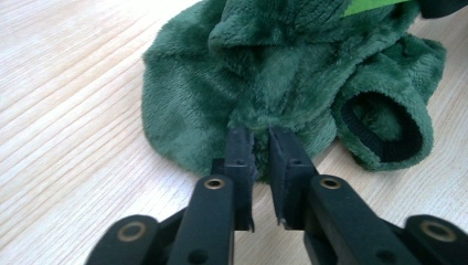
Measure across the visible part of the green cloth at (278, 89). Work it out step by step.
Actual span: about 14.9 cm
Endpoints: (144, 89), (433, 89)
Apparent span = 433 - 144 = 289 px
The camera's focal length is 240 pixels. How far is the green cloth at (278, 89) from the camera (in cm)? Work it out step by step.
Distance from the camera = focal length * actual span / apparent span = 240 * 14.9 / 289 = 12.4 cm
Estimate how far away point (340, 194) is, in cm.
6.5
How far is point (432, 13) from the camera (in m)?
0.131
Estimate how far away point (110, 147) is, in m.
0.144
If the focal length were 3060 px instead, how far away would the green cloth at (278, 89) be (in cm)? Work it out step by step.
Distance from the camera = focal length * actual span / apparent span = 3060 * 14.9 / 289 = 157.8 cm
